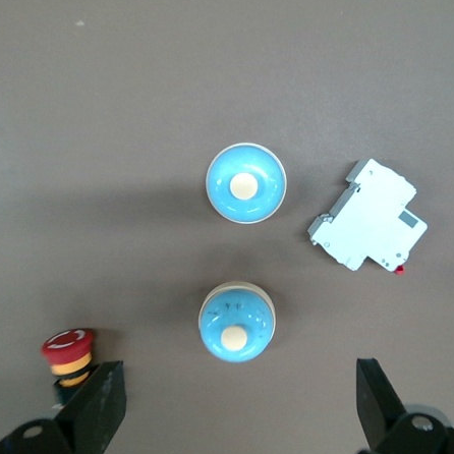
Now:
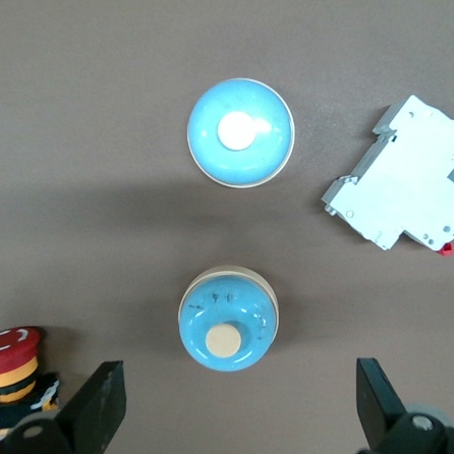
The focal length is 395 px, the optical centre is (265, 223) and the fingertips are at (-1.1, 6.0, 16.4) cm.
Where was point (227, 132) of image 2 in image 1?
[236, 187]
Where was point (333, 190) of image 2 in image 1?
[315, 225]
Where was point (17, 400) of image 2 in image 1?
[76, 384]
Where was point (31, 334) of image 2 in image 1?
[86, 334]
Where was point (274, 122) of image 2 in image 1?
[271, 177]
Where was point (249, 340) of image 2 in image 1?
[253, 338]
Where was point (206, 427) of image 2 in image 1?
[219, 406]
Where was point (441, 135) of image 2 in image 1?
[392, 187]
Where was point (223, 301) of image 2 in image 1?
[233, 309]
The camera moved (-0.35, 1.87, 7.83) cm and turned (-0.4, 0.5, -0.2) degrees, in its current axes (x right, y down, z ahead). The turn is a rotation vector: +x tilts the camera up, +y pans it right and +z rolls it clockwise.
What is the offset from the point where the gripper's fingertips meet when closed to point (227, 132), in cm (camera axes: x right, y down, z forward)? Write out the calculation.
Same point in image 1: (236, 187)
Lens distortion: small
Without the rotation = (236, 187) rotated by (0.4, -0.5, 0.2) degrees = (233, 184)
Shift in y = 184 - 132 = 52 px
Pixels from centre = 184 - 223 = -39 px
Depth = (focal length · move down - pixels from centre · move ahead) / shift = (395 · 1.87 - (-39) · 7.83) / 52 = (738.65 - (-305.37)) / 52 = 1044.02 / 52 = 20.1 cm
Right of the camera = (x - centre x) · depth / focal length = (227 - 265) · 20.1 / 395 = -1.9 cm
Down from the camera = (y - centre y) · depth / focal length = (132 - 223) · 20.1 / 395 = -4.6 cm
Offset = (right, down, depth) - fingertips = (-1.9, -4.6, 20.1) - (-1.1, 6.0, 16.4) = (-0.8, -10.6, 3.7) cm
Would closing now pinch that exact spot? no
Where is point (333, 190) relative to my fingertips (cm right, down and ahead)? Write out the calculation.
Same point in image 1: (315, 225)
Lens distortion: small
Without the rotation = (315, 225) rotated by (0.4, -0.5, 0.2) degrees = (311, 222)
Shift in y = 222 - 190 = 32 px
Pixels from centre = 222 - 223 = -1 px
Depth = (focal length · move down - pixels from centre · move ahead) / shift = (395 · 1.87 - (-1) · 7.83) / 32 = (738.65 - (-7.83)) / 32 = 746.48 / 32 = 23.3 cm
Right of the camera = (x - centre x) · depth / focal length = (333 - 265) · 23.3 / 395 = 4.0 cm
Down from the camera = (y - centre y) · depth / focal length = (190 - 223) · 23.3 / 395 = -1.9 cm
Offset = (right, down, depth) - fingertips = (4.0, -1.9, 23.3) - (-1.1, 6.0, 16.4) = (5.1, -7.9, 6.9) cm
Would closing now pinch that exact spot? no
